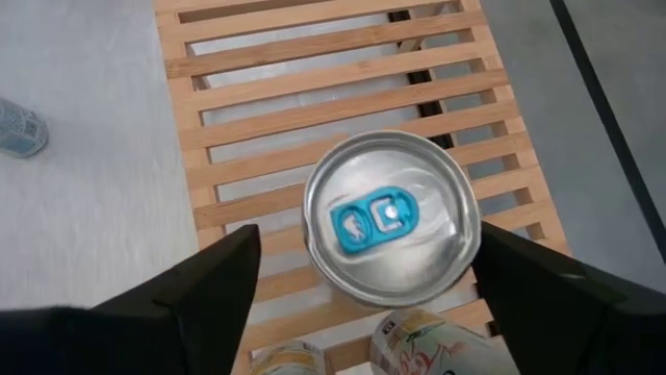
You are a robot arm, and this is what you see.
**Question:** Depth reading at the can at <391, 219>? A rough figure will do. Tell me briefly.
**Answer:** The can at <391, 219> sits about 0.09 m away.

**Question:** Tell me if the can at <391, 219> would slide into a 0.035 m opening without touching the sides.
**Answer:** Nope.

